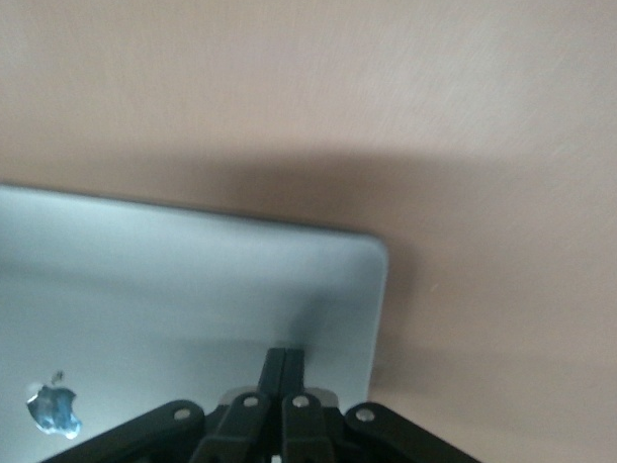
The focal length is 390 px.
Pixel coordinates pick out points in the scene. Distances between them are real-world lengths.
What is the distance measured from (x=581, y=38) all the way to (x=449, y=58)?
44mm

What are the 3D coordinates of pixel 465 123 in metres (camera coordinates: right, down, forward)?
(0.059, -0.041, 0.146)

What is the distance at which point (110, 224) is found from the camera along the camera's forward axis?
6.67 inches

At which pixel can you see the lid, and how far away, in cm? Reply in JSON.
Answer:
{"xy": [171, 292], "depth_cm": 17.2}

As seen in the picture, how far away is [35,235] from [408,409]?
0.613 ft

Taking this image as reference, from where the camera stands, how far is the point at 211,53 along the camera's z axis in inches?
6.08

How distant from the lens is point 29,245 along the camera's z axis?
180 millimetres

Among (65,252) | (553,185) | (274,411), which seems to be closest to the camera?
(274,411)

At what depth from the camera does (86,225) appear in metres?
0.172

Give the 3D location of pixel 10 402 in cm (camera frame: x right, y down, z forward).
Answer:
(-15.4, 8.9, 20.3)

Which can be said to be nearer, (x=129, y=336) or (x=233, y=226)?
(x=233, y=226)

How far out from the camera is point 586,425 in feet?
0.544

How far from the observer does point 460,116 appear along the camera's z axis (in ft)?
0.478

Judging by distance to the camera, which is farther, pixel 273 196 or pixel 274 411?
pixel 273 196

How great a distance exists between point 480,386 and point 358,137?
120 millimetres

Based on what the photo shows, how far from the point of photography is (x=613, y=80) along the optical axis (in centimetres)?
13.5

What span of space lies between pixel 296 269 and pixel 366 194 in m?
0.041

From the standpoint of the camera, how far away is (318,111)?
15.3cm
